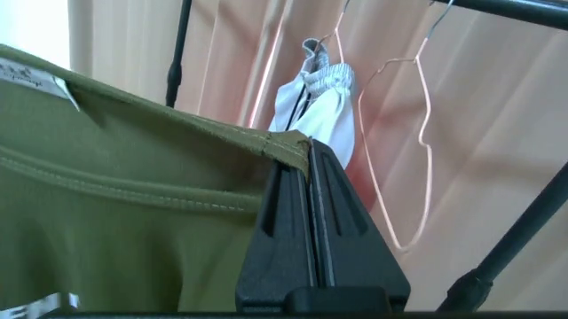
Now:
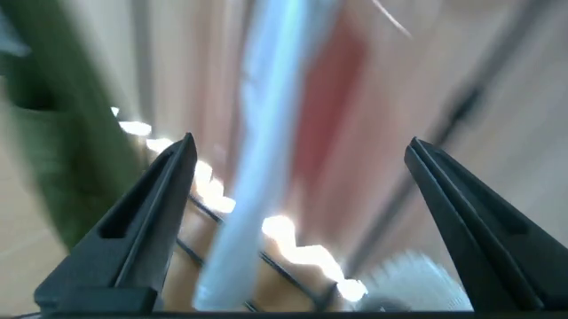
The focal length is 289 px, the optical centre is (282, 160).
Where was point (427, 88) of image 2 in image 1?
[427, 234]
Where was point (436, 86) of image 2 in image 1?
[436, 234]
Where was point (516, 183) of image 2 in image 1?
out of view
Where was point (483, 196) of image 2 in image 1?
on the gripper
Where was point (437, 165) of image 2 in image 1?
on the gripper
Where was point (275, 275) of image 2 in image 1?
out of view
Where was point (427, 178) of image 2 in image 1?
on the gripper
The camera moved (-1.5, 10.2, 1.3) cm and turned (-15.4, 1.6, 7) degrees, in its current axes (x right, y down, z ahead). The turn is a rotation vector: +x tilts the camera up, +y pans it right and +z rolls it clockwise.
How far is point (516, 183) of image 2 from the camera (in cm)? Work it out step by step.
Match in image 1: out of view, so can't triangulate
Depth: about 60.2 cm
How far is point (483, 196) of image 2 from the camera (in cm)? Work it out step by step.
Match in image 1: it moves with the camera, so can't triangulate
Depth: about 9.6 cm
